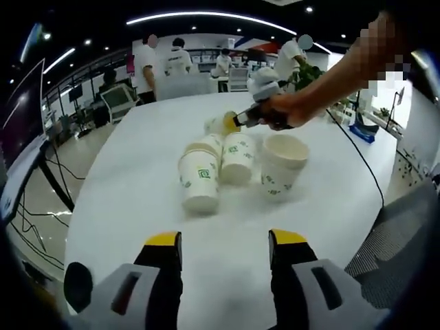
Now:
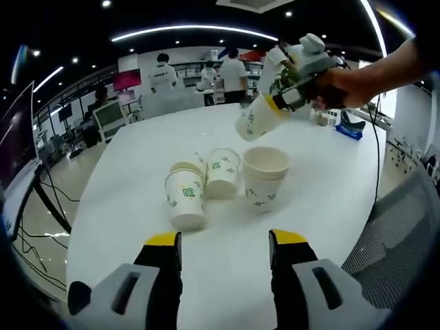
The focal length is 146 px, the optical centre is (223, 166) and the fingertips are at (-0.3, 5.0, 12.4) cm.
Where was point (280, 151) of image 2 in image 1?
[300, 141]
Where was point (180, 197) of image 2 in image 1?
[195, 178]
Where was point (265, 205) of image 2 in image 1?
[280, 194]
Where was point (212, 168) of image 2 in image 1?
[228, 152]
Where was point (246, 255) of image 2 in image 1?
[257, 244]
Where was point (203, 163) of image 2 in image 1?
[220, 146]
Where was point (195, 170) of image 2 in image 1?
[212, 152]
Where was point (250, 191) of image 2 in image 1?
[267, 178]
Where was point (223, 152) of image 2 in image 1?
[241, 136]
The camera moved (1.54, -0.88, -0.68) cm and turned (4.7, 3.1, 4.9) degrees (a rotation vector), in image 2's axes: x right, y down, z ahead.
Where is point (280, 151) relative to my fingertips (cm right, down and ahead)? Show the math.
Same point in image 1: (300, 141)
Lens distortion: too large to triangulate
Depth by eye ~ 22.0 cm
Right of the camera ~ 9.0 cm
Down from the camera ~ -2.3 cm
From the fingertips = (right, down, depth) - fingertips = (9.0, -2.3, 22.0) - (-0.3, 5.0, 12.4) = (9.3, -7.3, 9.6) cm
Between the fingers? no
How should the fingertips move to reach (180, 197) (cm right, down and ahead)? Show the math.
Same point in image 1: (195, 178)
Lens distortion: small
Corrected for the turn = (195, 178) rotated by (-4.7, -3.1, -4.9) degrees = (188, 193)
Disparity in x = 188 - 180 = 8 px, too small to triangulate
Depth by eye ~ 20.9 cm
Right of the camera ~ -6.4 cm
Down from the camera ~ 4.7 cm
From the fingertips = (right, down, depth) - fingertips = (-6.4, 4.7, 20.9) - (-0.3, 5.0, 12.4) = (-6.1, -0.3, 8.5) cm
Between the fingers? no
